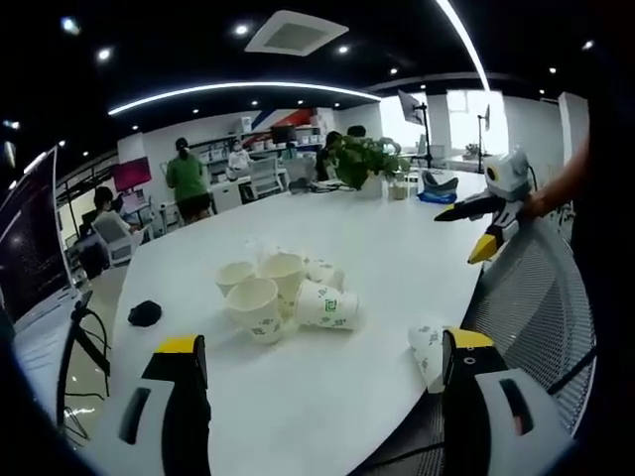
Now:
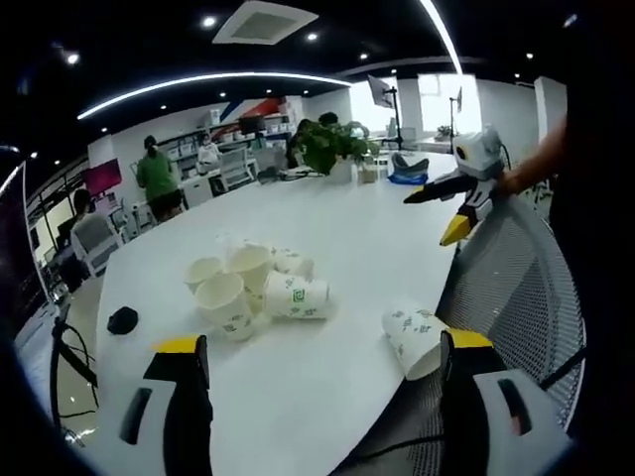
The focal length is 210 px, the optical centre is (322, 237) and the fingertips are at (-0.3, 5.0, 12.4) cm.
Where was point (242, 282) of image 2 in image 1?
[276, 288]
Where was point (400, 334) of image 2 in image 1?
[426, 348]
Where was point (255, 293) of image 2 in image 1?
[287, 299]
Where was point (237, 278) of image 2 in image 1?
[271, 283]
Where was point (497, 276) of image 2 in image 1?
[519, 297]
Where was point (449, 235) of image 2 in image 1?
[477, 253]
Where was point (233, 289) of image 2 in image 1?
[266, 294]
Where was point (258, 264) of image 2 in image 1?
[292, 272]
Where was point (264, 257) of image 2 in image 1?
[297, 265]
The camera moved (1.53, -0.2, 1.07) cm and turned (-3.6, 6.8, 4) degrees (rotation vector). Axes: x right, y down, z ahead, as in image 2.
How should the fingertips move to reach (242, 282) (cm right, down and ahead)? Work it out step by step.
In image 1: (276, 288)
Lens distortion: too large to triangulate
Depth ~ 25.8 cm
Right of the camera ~ -10.5 cm
Down from the camera ~ 5.8 cm
Offset = (right, down, depth) - fingertips = (-10.5, 5.8, 25.8) - (-0.3, 5.0, 12.4) = (-10.2, 0.8, 13.4) cm
Would closing now pinch that exact spot? no
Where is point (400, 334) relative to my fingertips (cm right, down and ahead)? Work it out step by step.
In image 1: (426, 348)
Lens distortion: too large to triangulate
Depth ~ 19.9 cm
Right of the camera ~ 8.5 cm
Down from the camera ~ 10.4 cm
Offset = (right, down, depth) - fingertips = (8.5, 10.4, 19.9) - (-0.3, 5.0, 12.4) = (8.8, 5.4, 7.5) cm
Would closing now pinch that exact spot? no
